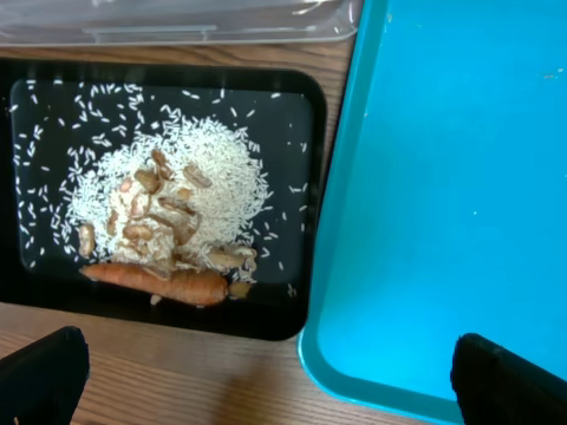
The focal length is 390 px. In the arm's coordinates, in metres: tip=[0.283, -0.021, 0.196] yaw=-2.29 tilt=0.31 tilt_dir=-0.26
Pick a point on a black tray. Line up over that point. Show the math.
Black tray: pixel (266, 316)
Where the gripper would land: (308, 211)
Gap right in the picture ≈ -0.030 m
Gap up in the picture ≈ -0.085 m
Picture right, in the arm's axes = (cos(yaw), sin(yaw)) = (cos(-2.29), sin(-2.29)) = (-0.659, -0.752)
Picture up, in the arm's axes = (-sin(yaw), cos(yaw)) = (0.752, -0.659)
Move = gap right · picture right + gap up · picture up = -0.030 · (-0.659, -0.752) + (-0.085) · (0.752, -0.659) = (-0.044, 0.079) m
Target = tip + move = (0.283, -0.021) + (-0.044, 0.079) = (0.239, 0.058) m
Distance to move = √((-0.044)² + 0.079²) = 0.090 m
Lined up to begin with (within 0.02 m)? 0.090 ≥ 0.02, so no
